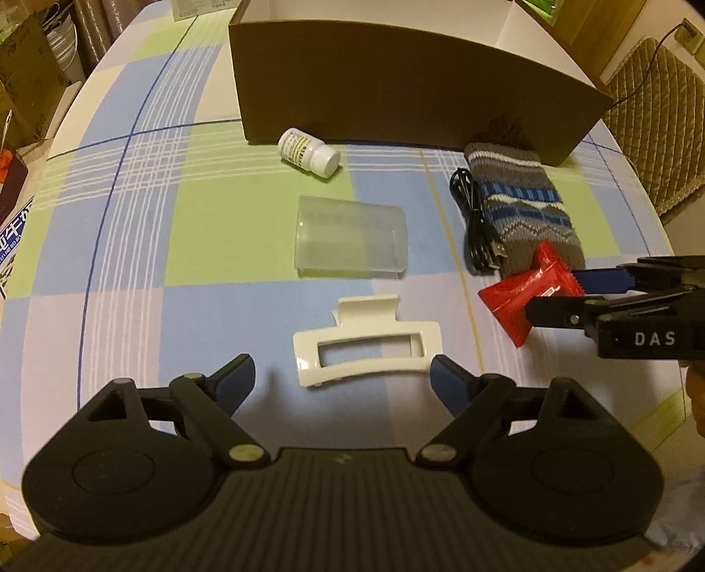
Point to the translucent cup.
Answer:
[350,240]

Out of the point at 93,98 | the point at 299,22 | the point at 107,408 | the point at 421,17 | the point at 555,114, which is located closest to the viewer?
the point at 107,408

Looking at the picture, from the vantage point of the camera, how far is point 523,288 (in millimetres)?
201

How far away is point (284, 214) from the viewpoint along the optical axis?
0.237 metres

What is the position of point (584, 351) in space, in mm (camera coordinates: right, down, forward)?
(201, 60, 215)

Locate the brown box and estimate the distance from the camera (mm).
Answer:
[419, 88], 215 mm

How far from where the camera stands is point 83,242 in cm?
21.1

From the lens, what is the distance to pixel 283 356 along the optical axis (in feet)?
0.652

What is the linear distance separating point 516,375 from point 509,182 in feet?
0.533

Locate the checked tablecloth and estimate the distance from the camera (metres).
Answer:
(132,229), 0.221 metres

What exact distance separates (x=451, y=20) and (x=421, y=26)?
0.045 meters

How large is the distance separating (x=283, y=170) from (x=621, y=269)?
0.895 ft

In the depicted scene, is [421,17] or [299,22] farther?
[421,17]

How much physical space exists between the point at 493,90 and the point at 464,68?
1.37 inches

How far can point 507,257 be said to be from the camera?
0.220 metres

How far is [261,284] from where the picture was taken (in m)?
0.215

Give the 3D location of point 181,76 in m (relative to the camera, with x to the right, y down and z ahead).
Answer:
(-0.188, -0.237, 0.295)

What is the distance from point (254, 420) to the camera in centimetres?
18.2

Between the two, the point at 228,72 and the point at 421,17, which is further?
the point at 421,17

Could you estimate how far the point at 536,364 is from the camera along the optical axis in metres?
0.209
